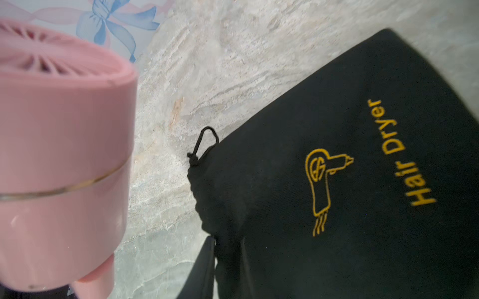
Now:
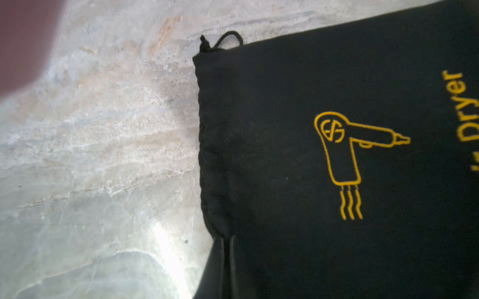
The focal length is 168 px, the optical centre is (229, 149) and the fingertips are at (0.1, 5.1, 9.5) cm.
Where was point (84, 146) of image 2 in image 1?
[146, 201]
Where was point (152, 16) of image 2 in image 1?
[165, 101]
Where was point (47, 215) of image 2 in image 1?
[137, 246]
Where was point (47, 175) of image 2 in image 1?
[131, 222]
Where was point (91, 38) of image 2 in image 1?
[135, 127]
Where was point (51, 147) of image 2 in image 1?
[130, 204]
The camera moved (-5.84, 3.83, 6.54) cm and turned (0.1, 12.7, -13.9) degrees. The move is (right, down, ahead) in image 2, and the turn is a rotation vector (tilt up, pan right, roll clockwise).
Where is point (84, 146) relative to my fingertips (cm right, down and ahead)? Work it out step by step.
In image 1: (146, 201)
Lens distortion: small, but non-square pixels can throw off triangulation
Estimated depth: about 15.7 cm
Right of the camera = (x - centre x) * depth / focal length = (84 - 229) * 15.7 / 168 = -13.6 cm
Down from the camera = (y - centre y) * depth / focal length = (146 - 149) * 15.7 / 168 = -0.3 cm
From the fingertips = (right, down, depth) - fingertips = (-13.6, -0.3, 15.7) - (0.1, 5.1, 9.5) = (-13.7, -5.4, 6.2) cm
Is that point where the fingertips would close? no
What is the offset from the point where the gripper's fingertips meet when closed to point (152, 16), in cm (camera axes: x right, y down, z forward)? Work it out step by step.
In image 1: (165, 101)
Lens distortion: small
Corrected for the turn = (165, 101) rotated by (-0.1, -12.7, 13.9) degrees = (134, 76)
Parallax in y = 76 - 16 = 60 px
Pixels from centre = 76 - 149 = -73 px
Depth = (focal length * move down - pixels from centre * move ahead) / parallax = (168 * 3.83 - (-73) * 6.54) / 60 = (643.44 - (-477.42)) / 60 = 1120.86 / 60 = 18.7 cm
Right of the camera: about -8.5 cm
Down from the camera: about -13.9 cm
From the fingertips = (right, down, depth) - fingertips = (-8.5, -13.9, 18.7) - (0.1, 5.1, 9.5) = (-8.6, -19.0, 9.2) cm
Is that point where the fingertips would close? no
